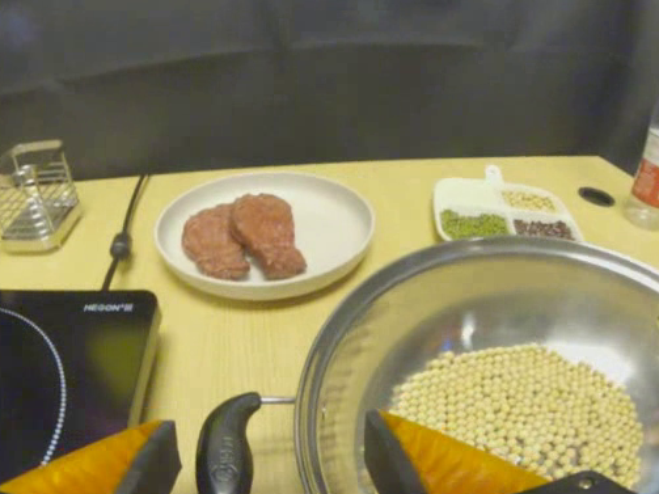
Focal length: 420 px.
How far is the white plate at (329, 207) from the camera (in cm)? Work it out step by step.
True span ≈ 21.2 cm
Opposite edges: (155, 235), (371, 235)
Apparent span = 371 - 155 = 216 px
Distance = focal length * true span / apparent span = 420 * 21.2 / 216 = 41.2 cm
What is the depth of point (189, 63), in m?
0.531
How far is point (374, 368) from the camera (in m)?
0.222
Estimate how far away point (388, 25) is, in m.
0.512
